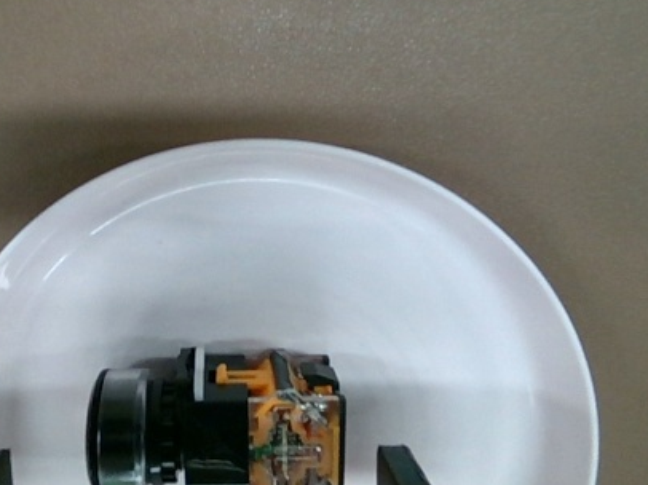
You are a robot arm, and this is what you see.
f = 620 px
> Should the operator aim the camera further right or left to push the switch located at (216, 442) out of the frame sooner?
right
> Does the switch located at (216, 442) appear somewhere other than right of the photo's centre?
yes
